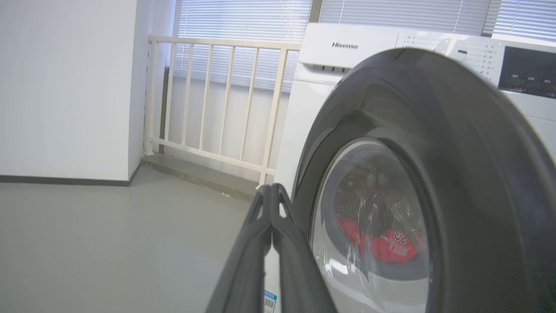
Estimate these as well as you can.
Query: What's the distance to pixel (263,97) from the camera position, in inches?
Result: 47.8 in
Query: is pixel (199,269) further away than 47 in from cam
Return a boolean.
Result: false
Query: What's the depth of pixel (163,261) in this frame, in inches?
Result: 30.4 in
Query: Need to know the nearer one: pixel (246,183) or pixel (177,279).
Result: pixel (177,279)
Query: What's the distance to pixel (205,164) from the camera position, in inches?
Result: 59.3 in
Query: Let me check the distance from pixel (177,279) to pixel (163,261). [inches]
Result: 4.3 in
